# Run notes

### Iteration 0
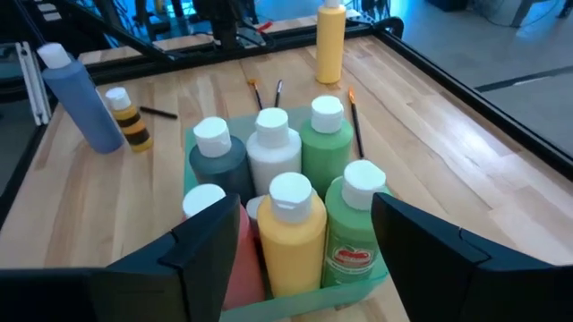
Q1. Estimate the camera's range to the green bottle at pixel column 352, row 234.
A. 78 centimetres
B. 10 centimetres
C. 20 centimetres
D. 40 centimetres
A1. C

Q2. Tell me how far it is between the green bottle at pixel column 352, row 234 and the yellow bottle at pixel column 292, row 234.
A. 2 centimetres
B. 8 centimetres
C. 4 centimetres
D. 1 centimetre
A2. C

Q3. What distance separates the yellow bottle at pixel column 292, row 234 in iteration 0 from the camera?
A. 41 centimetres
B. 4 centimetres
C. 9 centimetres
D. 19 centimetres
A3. D


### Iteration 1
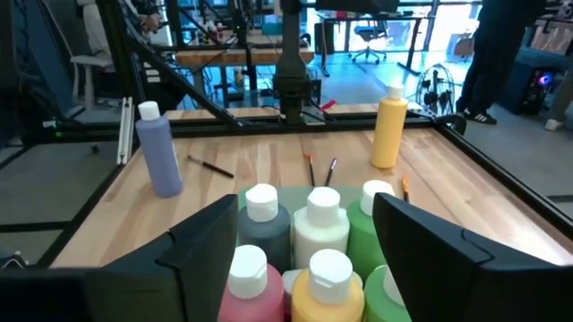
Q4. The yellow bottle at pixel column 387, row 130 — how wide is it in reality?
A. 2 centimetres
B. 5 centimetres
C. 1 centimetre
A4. B

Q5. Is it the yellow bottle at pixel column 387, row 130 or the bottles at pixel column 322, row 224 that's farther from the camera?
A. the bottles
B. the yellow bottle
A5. B

